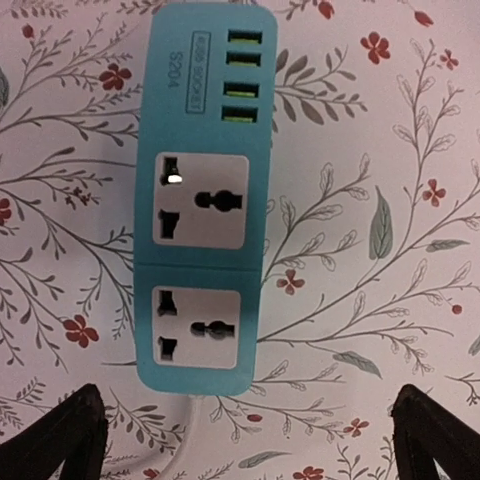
Rotate this image 180 degrees: would the teal power strip then appear lower than the white plug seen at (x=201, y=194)?
yes

With a gradient filter shading the lower part of the frame, which of the white plug or the teal power strip receives heavier shading?
the white plug

